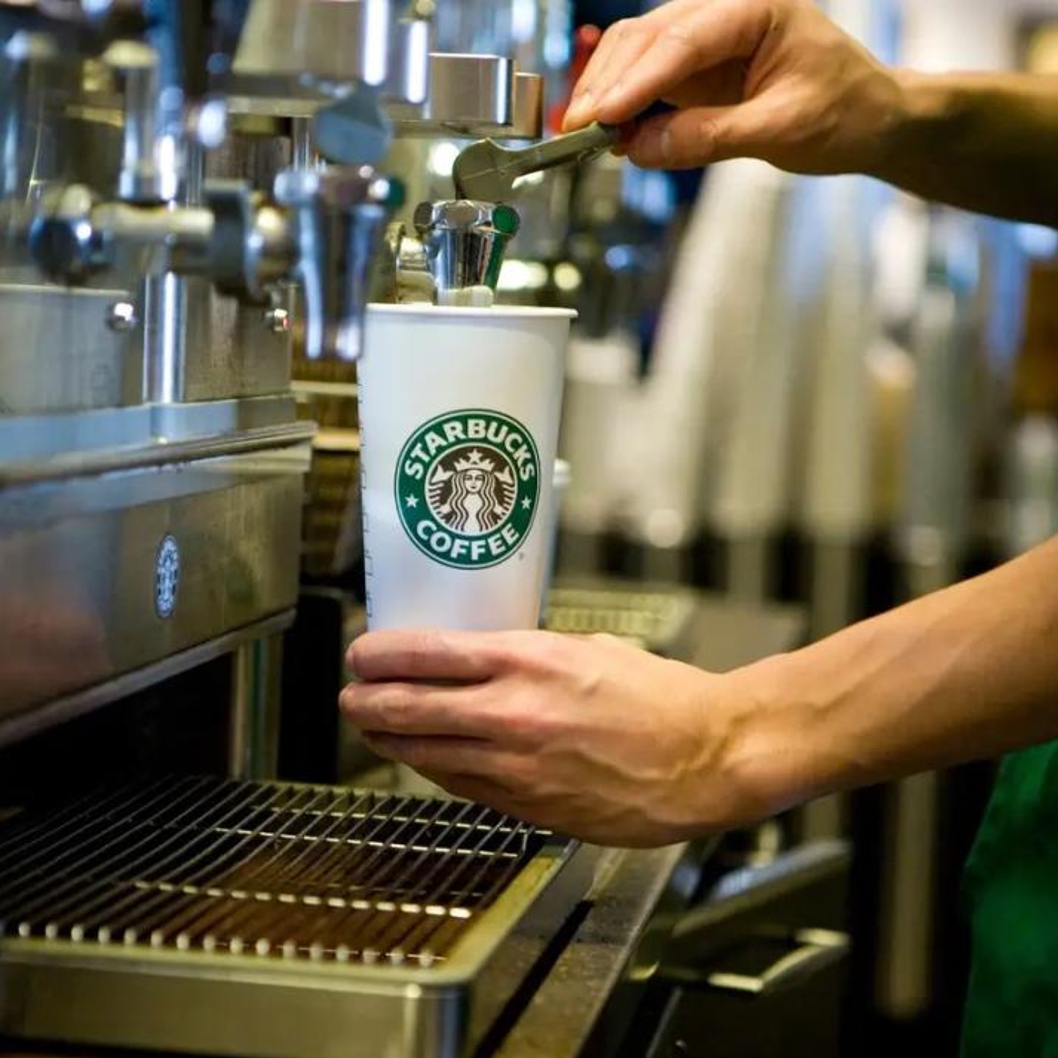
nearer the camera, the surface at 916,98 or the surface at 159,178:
the surface at 159,178
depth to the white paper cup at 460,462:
1.27 meters
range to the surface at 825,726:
1.28 meters
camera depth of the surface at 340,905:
1.25 meters
